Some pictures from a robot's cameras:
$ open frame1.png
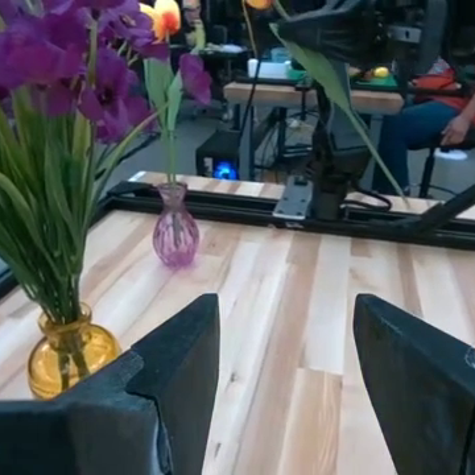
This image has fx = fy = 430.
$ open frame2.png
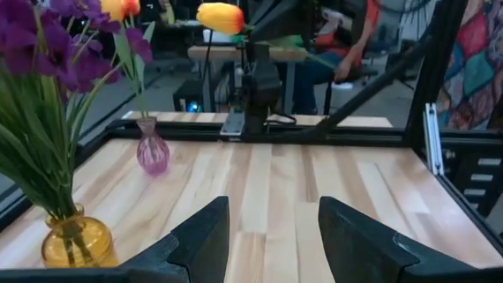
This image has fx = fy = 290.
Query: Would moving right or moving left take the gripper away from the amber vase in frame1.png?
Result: right
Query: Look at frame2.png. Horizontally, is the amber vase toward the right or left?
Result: left
